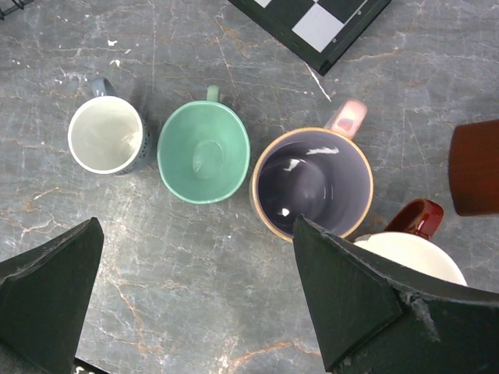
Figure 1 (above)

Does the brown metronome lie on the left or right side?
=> right
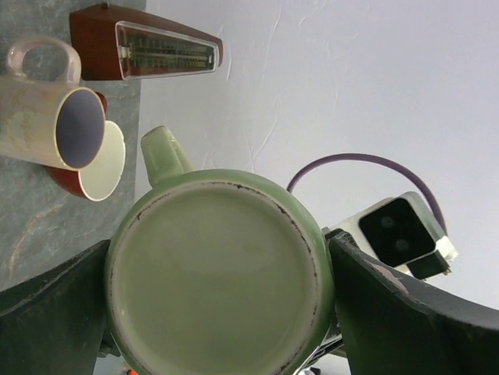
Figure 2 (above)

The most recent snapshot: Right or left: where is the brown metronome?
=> left
